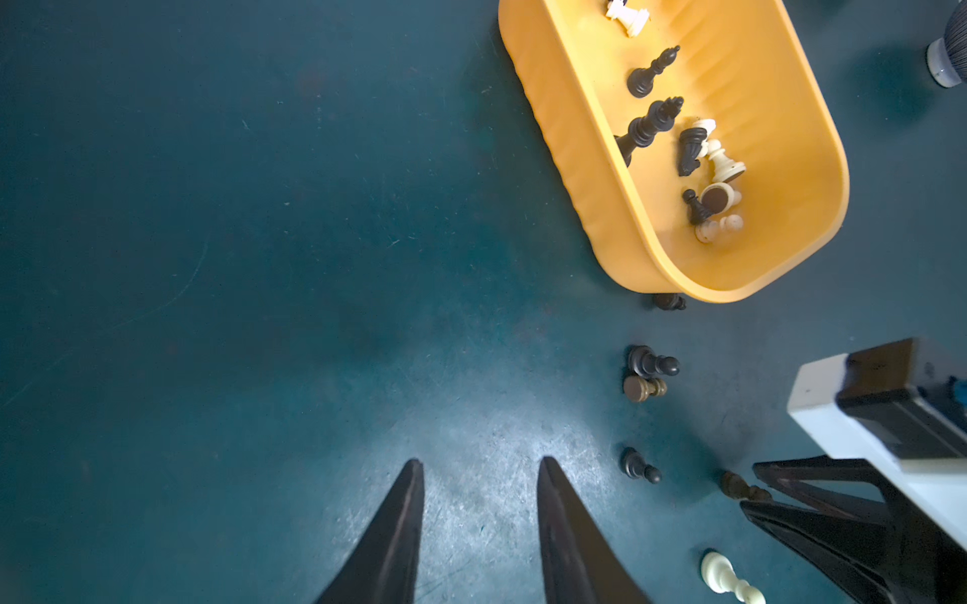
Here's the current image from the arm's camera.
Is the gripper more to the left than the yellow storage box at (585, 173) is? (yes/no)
Yes
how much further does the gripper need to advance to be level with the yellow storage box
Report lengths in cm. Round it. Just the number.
15
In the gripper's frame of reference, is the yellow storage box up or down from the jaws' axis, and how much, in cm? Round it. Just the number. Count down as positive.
-6
